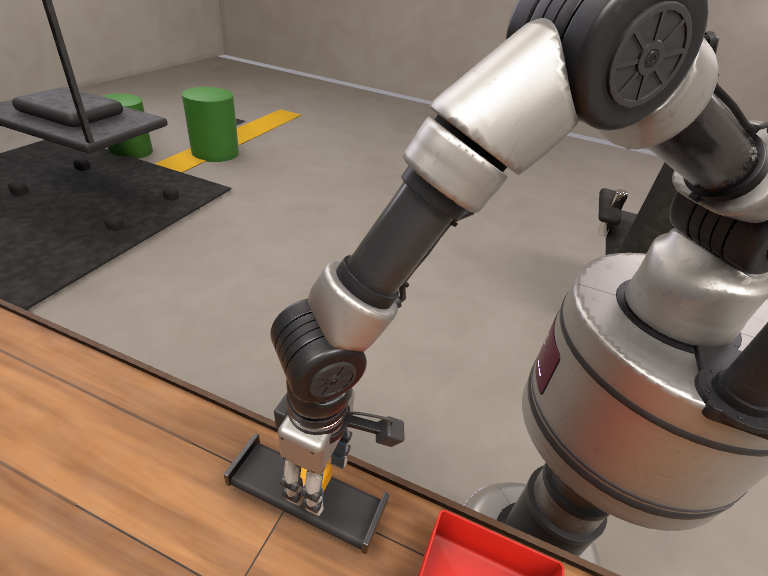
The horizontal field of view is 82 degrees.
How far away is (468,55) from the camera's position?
4.980 meters

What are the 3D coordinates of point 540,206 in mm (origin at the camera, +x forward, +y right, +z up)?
(3433, 1207, 629)

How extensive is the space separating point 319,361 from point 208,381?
5.356 ft

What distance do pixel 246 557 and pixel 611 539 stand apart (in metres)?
1.402

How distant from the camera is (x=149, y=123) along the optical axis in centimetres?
252.6

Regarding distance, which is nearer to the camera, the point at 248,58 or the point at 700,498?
the point at 700,498

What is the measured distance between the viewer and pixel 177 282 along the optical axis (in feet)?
7.485

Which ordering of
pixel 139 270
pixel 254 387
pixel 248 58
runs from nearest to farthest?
pixel 254 387
pixel 139 270
pixel 248 58

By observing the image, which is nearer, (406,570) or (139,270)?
(406,570)

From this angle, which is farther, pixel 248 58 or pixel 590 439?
pixel 248 58

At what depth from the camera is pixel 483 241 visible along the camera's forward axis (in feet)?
9.609

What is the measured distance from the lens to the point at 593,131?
4.918 meters

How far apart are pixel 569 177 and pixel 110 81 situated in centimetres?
474.6

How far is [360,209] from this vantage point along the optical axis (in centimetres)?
309.2

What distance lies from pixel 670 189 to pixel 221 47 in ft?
20.394

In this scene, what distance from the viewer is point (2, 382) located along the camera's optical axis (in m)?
0.739

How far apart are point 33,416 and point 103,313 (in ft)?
5.092

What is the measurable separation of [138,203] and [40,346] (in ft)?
7.509

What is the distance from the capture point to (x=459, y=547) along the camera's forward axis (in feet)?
1.996

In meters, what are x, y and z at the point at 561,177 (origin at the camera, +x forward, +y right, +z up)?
(3.939, 1.571, 0.978)

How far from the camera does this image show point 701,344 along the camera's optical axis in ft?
1.851

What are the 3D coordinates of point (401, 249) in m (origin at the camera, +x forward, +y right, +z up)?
(0.342, 0.013, 0.030)

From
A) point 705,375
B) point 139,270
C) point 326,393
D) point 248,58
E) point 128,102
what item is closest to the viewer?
point 326,393
